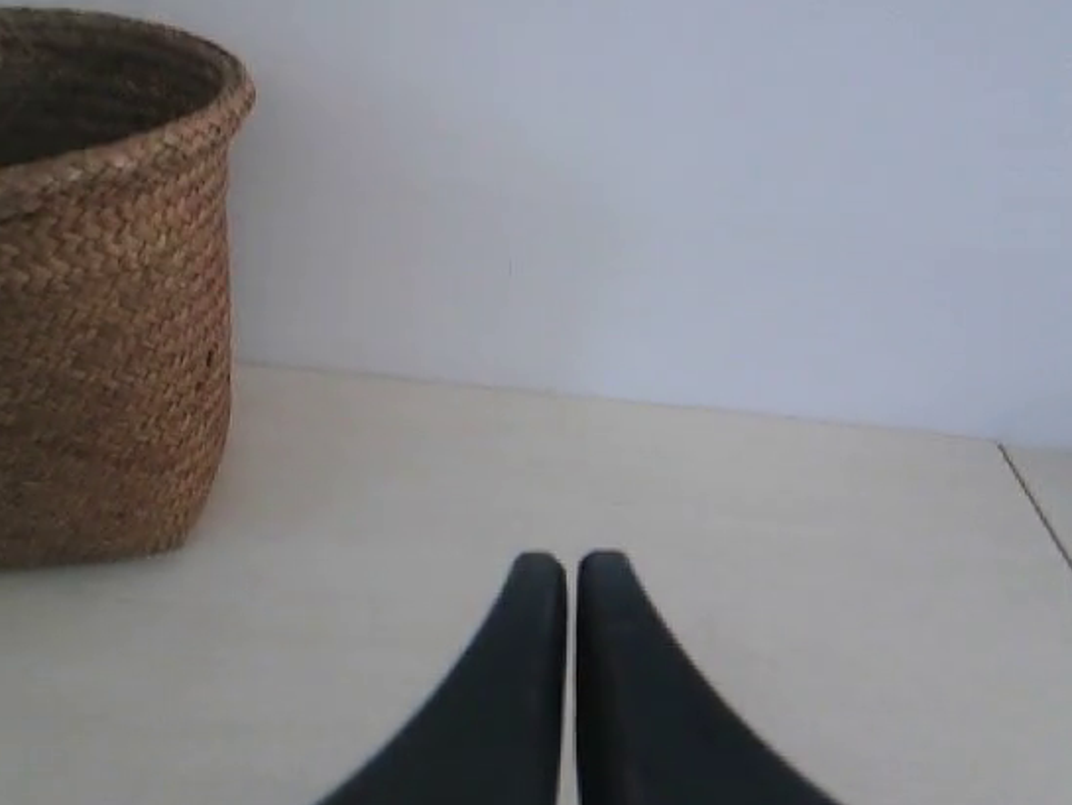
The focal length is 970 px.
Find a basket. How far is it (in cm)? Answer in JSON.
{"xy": [77, 323], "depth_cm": 43.2}
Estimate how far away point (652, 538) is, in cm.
58.9
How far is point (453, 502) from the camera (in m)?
0.596
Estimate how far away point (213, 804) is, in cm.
42.0
